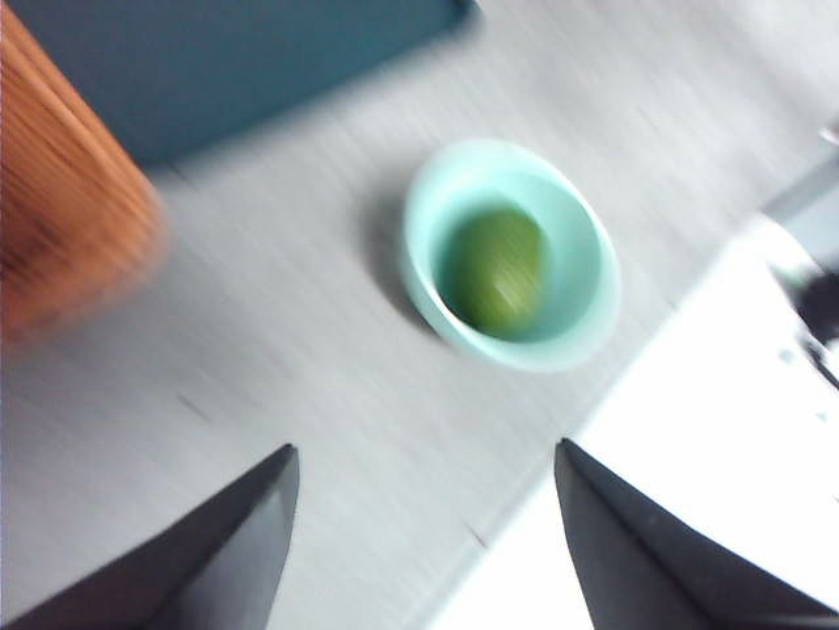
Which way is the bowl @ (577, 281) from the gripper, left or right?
Right.
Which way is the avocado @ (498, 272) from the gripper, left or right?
Right.
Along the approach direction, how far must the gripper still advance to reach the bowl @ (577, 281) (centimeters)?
22.4cm.
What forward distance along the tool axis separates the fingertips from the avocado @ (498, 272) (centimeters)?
19.8cm.
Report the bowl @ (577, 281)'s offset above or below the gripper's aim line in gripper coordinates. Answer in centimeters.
3.1cm down.
